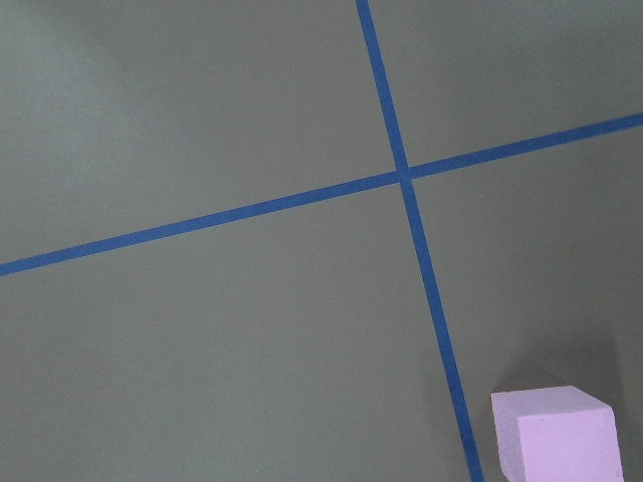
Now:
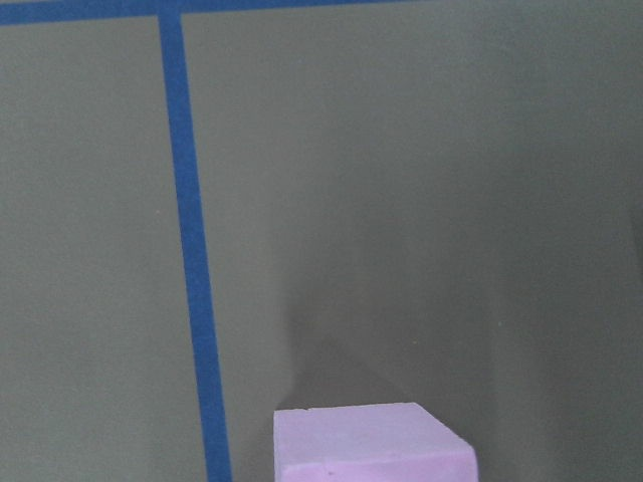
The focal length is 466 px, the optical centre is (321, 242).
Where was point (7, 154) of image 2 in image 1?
[338, 268]
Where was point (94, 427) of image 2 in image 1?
[398, 405]
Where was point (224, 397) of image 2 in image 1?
[463, 387]
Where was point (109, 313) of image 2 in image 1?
[398, 346]
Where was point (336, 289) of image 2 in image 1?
[519, 326]
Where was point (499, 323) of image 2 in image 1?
[621, 339]
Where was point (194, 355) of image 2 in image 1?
[445, 366]
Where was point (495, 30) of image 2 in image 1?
[603, 162]
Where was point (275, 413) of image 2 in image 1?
[492, 394]
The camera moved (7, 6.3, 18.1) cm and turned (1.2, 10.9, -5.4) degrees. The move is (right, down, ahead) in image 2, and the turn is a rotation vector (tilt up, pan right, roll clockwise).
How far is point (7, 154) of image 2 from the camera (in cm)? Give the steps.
In image 1: (338, 268)
Lens distortion: small
Corrected for the turn = (338, 268) rotated by (-1.2, -10.9, 5.4) degrees = (246, 275)
Disparity in x = 246 - 7 = 239 px
Pixels from centre = 246 - 321 = -75 px
Depth = (focal length × move right - pixels from centre × move ahead) / disparity = (466 × 7 - (-75) × 18.1) / 239 = (3262 - (-1357.5)) / 239 = 4619.5 / 239 = 19.3 cm
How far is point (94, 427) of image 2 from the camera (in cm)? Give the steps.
In image 1: (398, 405)
Lens distortion: small
Corrected for the turn = (398, 405) rotated by (-1.2, -10.9, 5.4) degrees = (293, 417)
Disparity in x = 293 - 94 = 199 px
Pixels from centre = 293 - 321 = -28 px
Depth = (focal length × move right - pixels from centre × move ahead) / disparity = (466 × 7 - (-28) × 18.1) / 199 = (3262 - (-506.8)) / 199 = 3768.8 / 199 = 18.9 cm
